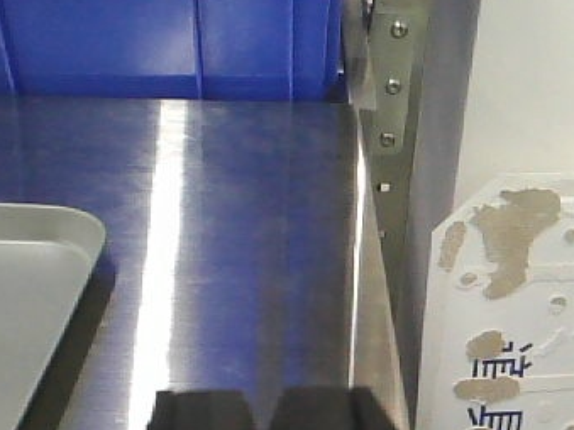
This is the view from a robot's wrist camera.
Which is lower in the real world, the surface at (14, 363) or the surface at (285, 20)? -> The surface at (14, 363).
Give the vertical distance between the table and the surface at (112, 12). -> Approx. 0.055 m.
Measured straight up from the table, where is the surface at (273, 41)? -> Approx. 0.035 m.
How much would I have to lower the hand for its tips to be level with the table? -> Approx. 0.131 m.
